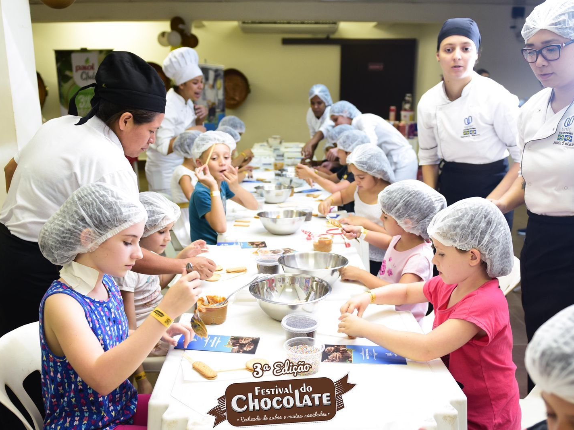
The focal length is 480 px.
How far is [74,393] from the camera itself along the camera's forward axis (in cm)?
140

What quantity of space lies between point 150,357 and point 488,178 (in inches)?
88.7

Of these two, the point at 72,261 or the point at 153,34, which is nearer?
the point at 72,261

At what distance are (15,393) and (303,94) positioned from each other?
9.16m

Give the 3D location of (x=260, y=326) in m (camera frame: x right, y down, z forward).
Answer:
(-0.09, 0.39, 1.68)

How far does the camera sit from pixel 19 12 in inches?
116

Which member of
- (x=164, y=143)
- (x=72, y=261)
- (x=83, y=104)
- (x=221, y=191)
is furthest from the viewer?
(x=83, y=104)

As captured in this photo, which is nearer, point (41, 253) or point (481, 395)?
point (481, 395)

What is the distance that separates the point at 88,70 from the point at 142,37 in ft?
4.08

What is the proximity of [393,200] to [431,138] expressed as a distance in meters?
1.28

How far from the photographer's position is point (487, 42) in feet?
27.6

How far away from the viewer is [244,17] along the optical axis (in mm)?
7943

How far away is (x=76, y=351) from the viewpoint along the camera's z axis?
129cm

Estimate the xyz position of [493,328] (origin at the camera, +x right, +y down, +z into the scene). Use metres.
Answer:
(0.62, 0.34, 1.46)

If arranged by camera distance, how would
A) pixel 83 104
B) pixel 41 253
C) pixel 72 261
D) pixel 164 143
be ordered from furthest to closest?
pixel 83 104
pixel 164 143
pixel 41 253
pixel 72 261

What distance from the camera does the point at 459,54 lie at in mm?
2819

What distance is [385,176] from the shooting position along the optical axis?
10.2 ft

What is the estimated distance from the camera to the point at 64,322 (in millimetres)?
1318

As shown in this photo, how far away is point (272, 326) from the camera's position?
1.69 meters

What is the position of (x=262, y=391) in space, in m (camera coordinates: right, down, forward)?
(-0.06, 0.44, 1.21)

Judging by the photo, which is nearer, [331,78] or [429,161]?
[429,161]

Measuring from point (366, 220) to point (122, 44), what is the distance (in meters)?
8.47

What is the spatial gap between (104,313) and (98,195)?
14.5 inches
